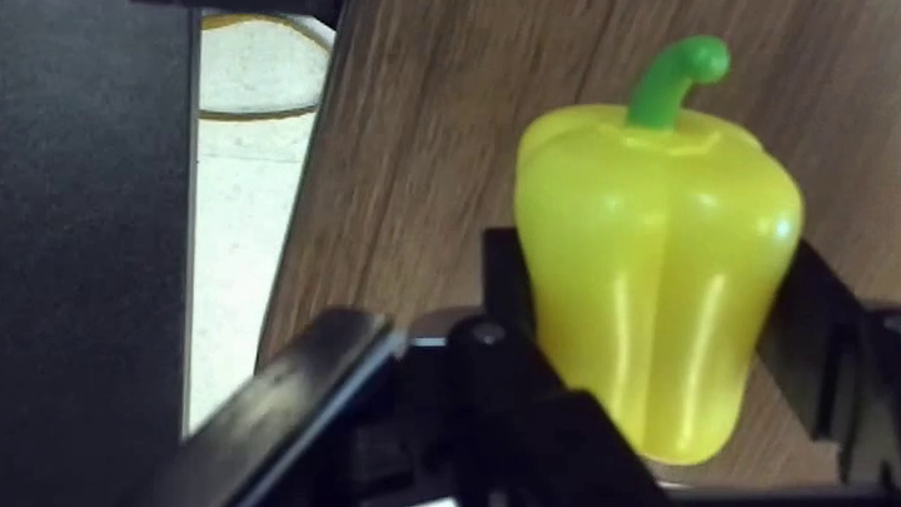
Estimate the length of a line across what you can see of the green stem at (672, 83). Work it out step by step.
Actual size ≈ 1.9 cm
Opposite edges: (631, 125), (717, 39)
Apparent size = √((717 - 631)² + (125 - 39)²) = 122 px
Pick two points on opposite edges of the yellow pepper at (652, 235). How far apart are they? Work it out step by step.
Actual size ≈ 5.7 cm
Opposite edges: (586, 105), (740, 408)
Apparent size = √((740 - 586)² + (408 - 105)²) = 340 px
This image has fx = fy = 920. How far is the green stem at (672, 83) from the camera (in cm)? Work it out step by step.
Depth = focal length × actual size / apparent size = 920 × 1.9 / 122 = 14.3 cm
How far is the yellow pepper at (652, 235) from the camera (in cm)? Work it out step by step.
Depth = focal length × actual size / apparent size = 920 × 5.7 / 340 = 15.4 cm
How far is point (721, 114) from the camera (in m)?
0.233
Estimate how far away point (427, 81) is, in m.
0.219
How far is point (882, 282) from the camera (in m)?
0.261
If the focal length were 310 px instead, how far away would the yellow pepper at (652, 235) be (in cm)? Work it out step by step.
Depth = focal length × actual size / apparent size = 310 × 5.7 / 340 = 5.2 cm
